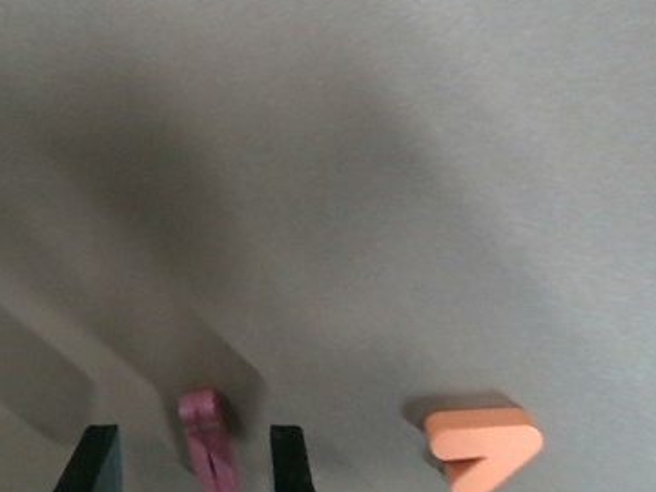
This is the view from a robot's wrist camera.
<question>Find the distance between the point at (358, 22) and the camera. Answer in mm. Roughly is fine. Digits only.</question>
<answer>134</answer>
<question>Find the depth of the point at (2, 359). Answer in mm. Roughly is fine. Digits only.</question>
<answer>153</answer>
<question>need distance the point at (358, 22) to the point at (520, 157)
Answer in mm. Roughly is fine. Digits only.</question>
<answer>44</answer>
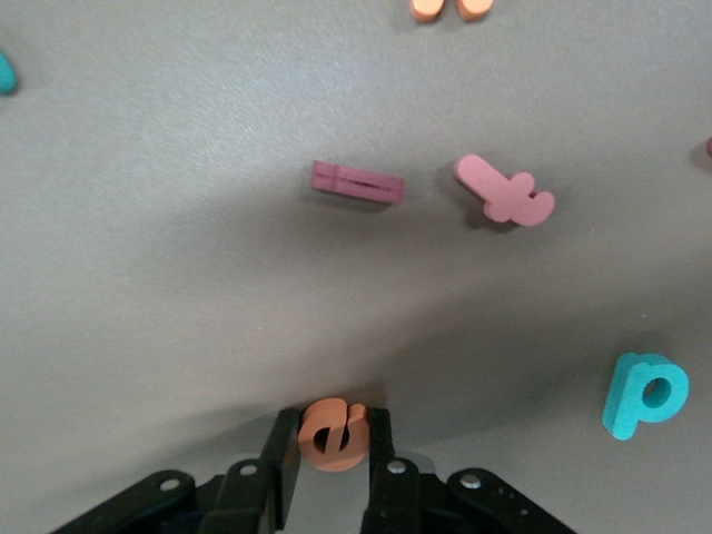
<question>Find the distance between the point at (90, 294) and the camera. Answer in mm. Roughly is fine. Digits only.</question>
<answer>142</answer>
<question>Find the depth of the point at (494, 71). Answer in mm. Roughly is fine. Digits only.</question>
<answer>132</answer>
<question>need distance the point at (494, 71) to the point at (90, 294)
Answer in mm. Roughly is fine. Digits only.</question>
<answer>148</answer>
